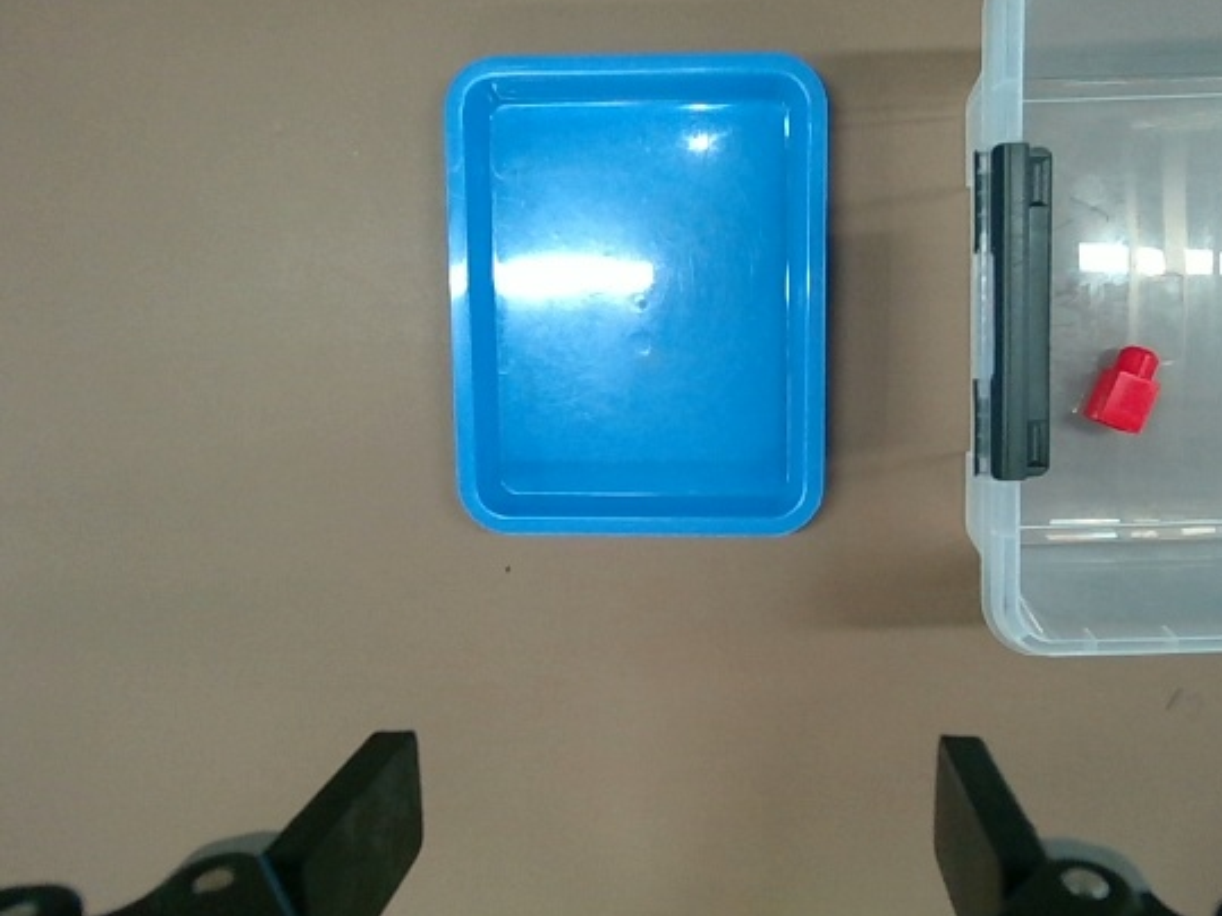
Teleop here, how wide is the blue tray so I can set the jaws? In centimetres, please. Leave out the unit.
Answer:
26.1
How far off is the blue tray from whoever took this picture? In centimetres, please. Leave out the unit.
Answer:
63.0
